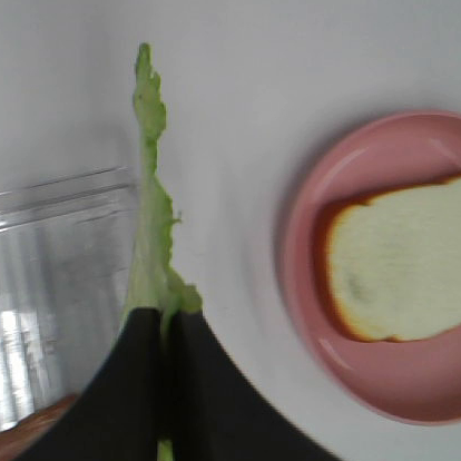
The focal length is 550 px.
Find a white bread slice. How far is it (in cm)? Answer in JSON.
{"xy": [414, 271], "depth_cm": 36.6}
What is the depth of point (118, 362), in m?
0.093
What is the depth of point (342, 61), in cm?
39.7
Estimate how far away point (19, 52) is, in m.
0.360
